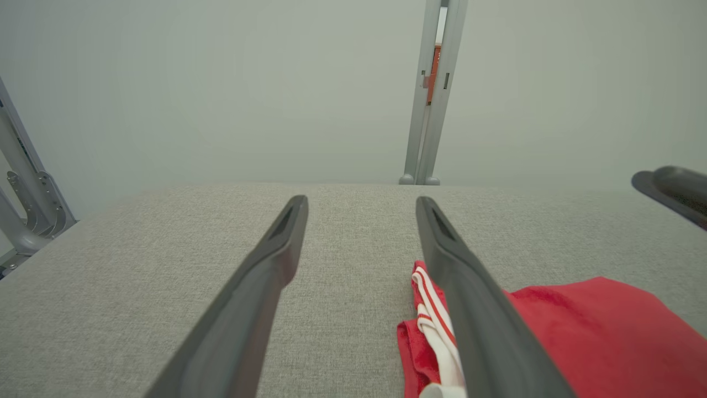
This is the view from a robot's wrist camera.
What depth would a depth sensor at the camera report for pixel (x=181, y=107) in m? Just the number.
0.638
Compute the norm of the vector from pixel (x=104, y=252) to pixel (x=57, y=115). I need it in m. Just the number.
0.649
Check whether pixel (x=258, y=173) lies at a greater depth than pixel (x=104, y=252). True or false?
true
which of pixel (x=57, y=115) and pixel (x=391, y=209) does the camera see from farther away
pixel (x=57, y=115)
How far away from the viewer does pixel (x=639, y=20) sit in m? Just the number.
0.549
